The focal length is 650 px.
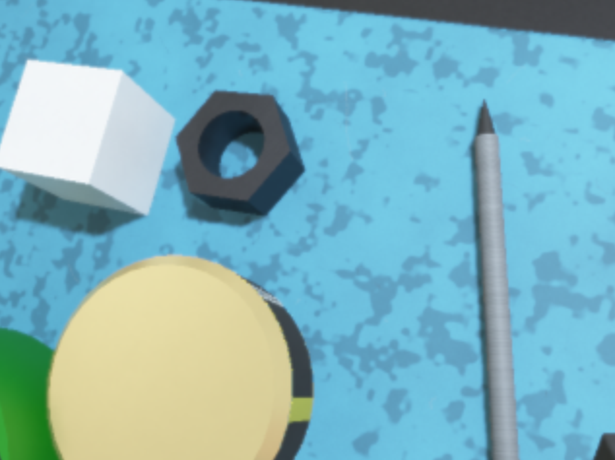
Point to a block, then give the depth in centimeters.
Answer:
(86, 136), 22.0 centimeters

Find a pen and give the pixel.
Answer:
(497,319)

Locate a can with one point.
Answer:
(177, 393)

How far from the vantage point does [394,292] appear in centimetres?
22.1

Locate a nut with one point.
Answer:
(220,132)

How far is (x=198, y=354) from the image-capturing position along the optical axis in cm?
19.6

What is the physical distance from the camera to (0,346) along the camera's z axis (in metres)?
0.220

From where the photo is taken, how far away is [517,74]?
0.229m
